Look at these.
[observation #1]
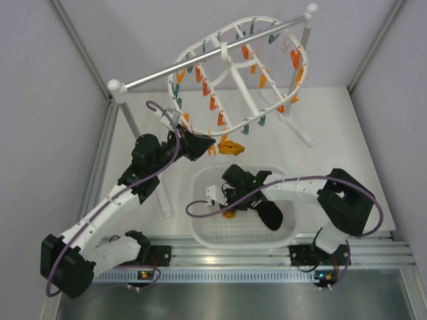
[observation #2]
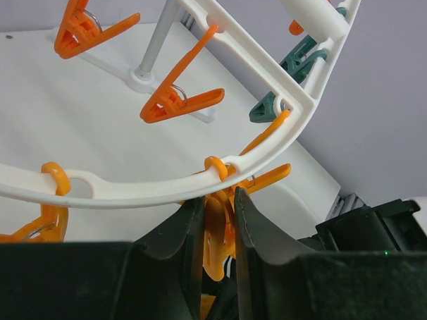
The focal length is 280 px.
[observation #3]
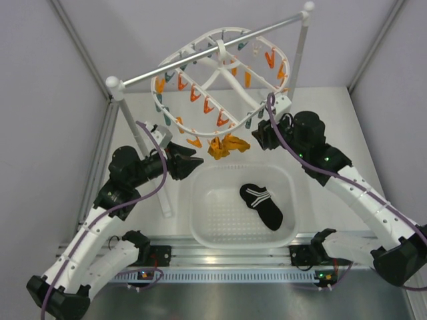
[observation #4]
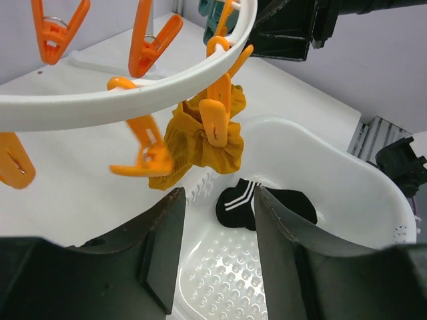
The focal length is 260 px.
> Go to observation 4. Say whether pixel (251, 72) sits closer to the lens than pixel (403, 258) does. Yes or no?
No
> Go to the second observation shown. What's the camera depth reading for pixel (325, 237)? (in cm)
26
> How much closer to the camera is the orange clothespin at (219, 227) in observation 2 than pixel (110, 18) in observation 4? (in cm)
55
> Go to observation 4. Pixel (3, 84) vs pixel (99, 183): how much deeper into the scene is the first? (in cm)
9
